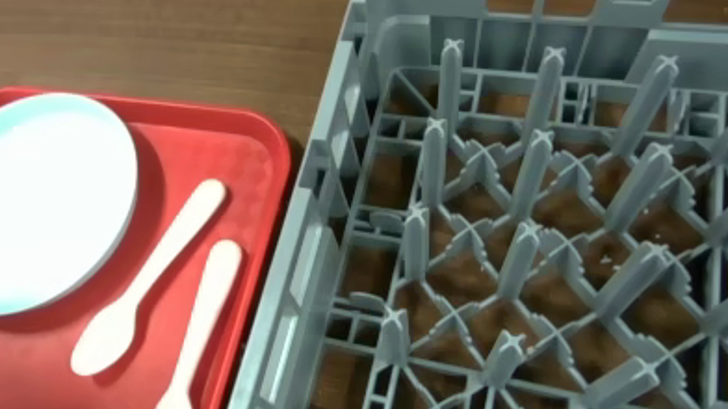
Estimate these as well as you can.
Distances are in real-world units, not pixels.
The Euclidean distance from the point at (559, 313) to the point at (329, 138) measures 6.4 in.
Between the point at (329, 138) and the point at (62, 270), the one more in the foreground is the point at (329, 138).
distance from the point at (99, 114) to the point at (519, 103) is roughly 11.9 in
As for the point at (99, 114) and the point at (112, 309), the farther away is the point at (99, 114).
